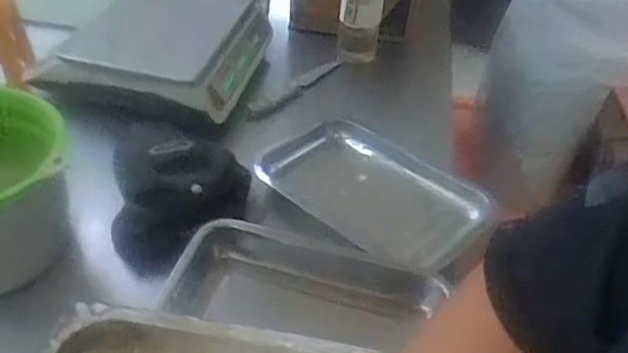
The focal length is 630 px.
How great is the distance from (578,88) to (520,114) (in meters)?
0.136

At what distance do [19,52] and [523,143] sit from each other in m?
1.888

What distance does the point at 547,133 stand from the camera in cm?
154.4

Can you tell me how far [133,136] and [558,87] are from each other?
3.233 ft

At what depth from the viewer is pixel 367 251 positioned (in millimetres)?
763

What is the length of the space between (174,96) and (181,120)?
0.152 ft

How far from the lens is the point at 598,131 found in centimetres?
139.2

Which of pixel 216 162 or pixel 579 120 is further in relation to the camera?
pixel 579 120

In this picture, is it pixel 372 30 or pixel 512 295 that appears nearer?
pixel 512 295

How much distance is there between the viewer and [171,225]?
2.565ft

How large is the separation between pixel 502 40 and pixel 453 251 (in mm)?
783

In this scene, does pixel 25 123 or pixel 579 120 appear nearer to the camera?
pixel 25 123

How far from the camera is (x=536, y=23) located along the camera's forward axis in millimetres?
1410

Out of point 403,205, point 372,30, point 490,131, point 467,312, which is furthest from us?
point 490,131

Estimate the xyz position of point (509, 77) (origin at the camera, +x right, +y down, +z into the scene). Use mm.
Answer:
(441, -224, 1461)

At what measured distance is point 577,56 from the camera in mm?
1446

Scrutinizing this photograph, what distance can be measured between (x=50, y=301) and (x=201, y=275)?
191 mm

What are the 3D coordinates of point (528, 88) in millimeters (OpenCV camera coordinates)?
(490, -204, 1481)

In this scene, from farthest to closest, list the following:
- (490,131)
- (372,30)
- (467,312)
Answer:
(490,131) > (372,30) > (467,312)

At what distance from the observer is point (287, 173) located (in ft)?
2.925

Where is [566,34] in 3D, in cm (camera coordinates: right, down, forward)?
(55.0, -31.2, 141.4)

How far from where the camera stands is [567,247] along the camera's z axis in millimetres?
357

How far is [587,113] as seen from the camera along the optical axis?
1526 millimetres
